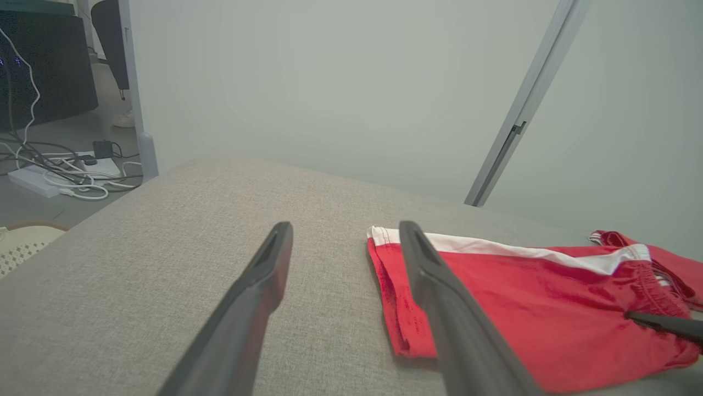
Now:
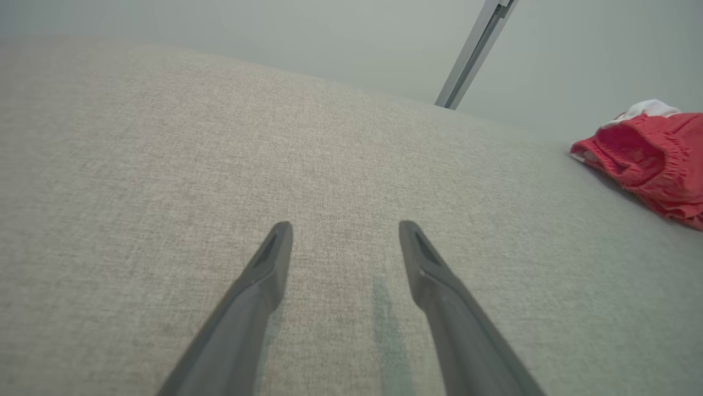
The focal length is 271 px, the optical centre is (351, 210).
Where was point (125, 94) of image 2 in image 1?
[277, 204]
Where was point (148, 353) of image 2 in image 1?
[313, 325]
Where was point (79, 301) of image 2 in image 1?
[283, 302]
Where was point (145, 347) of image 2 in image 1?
[312, 323]
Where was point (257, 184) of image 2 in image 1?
[349, 258]
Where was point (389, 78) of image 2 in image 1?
[427, 180]
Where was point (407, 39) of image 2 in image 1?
[440, 154]
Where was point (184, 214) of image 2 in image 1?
[318, 270]
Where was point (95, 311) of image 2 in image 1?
[290, 306]
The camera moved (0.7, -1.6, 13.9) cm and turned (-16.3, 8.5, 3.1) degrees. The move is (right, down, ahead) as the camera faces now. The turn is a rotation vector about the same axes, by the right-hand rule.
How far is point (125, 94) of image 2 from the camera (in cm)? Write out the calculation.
Same point in image 1: (277, 204)
Lens distortion: too large to triangulate
Depth ≈ 18.4 cm
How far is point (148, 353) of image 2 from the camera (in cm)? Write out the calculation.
Same point in image 1: (313, 325)
Lens distortion: too large to triangulate
Depth ≈ 8.7 cm
